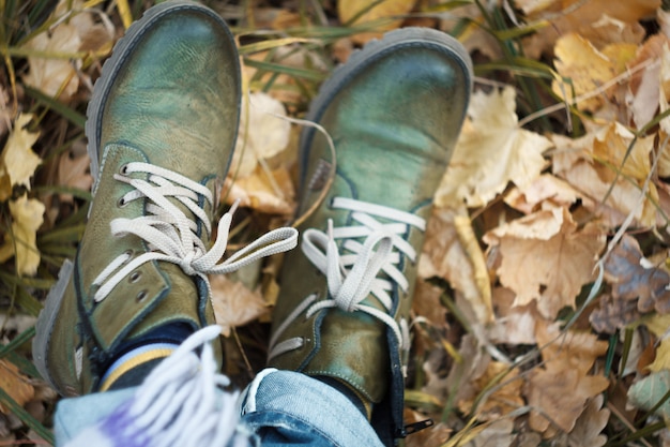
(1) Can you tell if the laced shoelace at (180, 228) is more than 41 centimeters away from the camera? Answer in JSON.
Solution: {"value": true}
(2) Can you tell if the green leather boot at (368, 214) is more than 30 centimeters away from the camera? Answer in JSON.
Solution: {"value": true}
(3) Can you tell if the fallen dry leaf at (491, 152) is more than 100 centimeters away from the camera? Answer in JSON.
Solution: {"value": false}
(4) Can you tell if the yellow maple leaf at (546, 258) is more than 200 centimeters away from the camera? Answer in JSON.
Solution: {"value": false}
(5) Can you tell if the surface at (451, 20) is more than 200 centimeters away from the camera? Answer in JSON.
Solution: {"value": false}
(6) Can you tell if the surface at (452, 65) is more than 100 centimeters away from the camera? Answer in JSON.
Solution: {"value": false}
